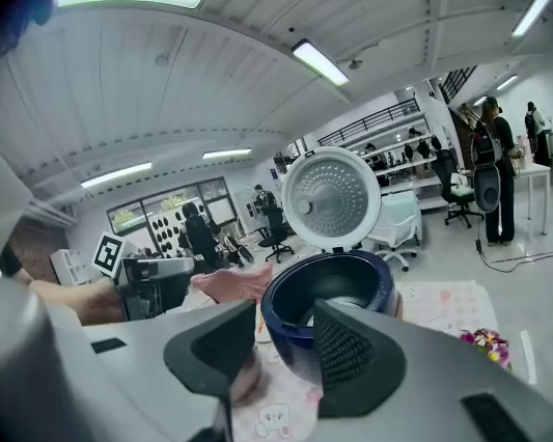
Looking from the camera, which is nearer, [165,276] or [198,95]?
[165,276]

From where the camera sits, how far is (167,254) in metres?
3.758

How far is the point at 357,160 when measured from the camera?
1.019 feet

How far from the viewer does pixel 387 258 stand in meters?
1.575

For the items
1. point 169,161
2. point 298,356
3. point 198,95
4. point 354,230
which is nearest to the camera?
point 298,356

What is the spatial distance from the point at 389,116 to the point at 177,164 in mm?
8353

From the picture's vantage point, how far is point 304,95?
2512 millimetres

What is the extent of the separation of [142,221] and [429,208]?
647.6 cm

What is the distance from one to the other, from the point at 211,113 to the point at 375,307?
302.7 centimetres

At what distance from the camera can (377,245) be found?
2087 millimetres

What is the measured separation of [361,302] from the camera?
327 mm

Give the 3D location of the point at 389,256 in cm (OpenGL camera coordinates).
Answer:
(134.1, -42.5, -157.2)

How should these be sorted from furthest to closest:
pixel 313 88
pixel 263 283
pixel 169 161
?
1. pixel 169 161
2. pixel 313 88
3. pixel 263 283

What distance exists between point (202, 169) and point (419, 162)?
17.535 ft

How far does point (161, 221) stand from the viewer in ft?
12.338

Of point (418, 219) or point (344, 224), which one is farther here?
point (418, 219)

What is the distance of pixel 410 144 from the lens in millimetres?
2046

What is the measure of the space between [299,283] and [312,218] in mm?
186

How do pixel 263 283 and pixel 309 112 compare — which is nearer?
pixel 263 283

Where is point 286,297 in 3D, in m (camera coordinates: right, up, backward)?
(0.024, -0.192, -0.369)

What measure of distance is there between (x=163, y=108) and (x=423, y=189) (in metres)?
4.762

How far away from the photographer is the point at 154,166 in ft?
9.745

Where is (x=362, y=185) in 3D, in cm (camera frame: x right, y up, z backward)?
(20.0, 8.5, -33.0)
